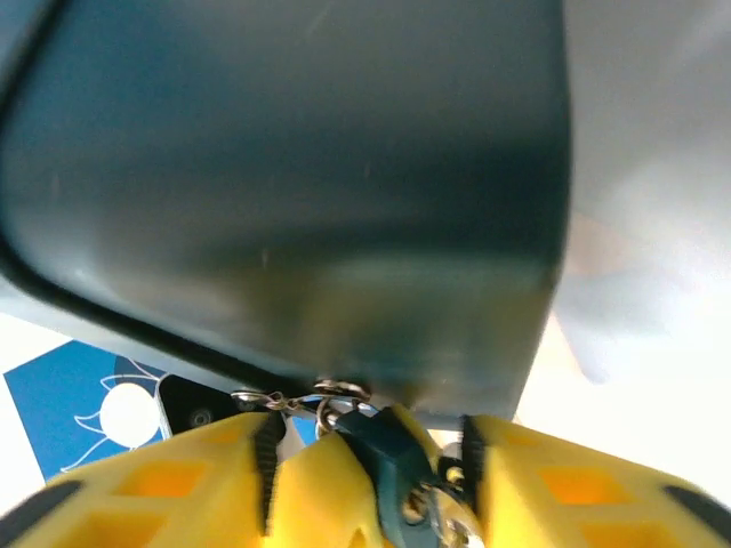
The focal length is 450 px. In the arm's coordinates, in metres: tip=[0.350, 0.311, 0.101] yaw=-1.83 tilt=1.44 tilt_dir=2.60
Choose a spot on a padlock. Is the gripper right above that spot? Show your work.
Padlock: pixel (394, 464)
Where the gripper would land: (369, 434)
Offset right in the picture ≈ 0.005 m
Offset up in the picture ≈ 0.004 m
Picture right, in the arm's axes = (cos(yaw), sin(yaw)) = (cos(-1.83), sin(-1.83)) = (-0.256, -0.967)
Picture up, in the arm's axes = (-sin(yaw), cos(yaw)) = (0.967, -0.256)
Move = offset right · picture right + offset up · picture up = 0.005 · (-0.256, -0.967) + 0.004 · (0.967, -0.256) = (0.003, -0.006) m
Goal = tip + move = (0.350, 0.311) + (0.003, -0.006) = (0.353, 0.305) m
Length of the move = √(0.003² + (-0.006)²) = 0.007 m
Lined up (within 0.02 m)? 0.007 < 0.02, so yes
